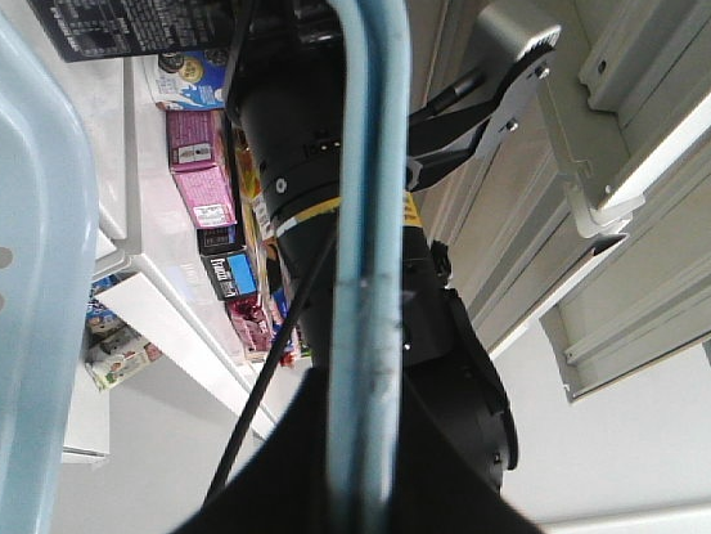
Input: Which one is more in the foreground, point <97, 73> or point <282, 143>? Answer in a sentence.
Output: That's point <282, 143>.
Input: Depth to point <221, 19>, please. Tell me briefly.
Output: Looks like 27.3cm.
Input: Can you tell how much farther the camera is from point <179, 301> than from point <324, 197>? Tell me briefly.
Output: Roughly 20.2cm.
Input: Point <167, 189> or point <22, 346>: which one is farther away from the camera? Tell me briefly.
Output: Farther: point <167, 189>
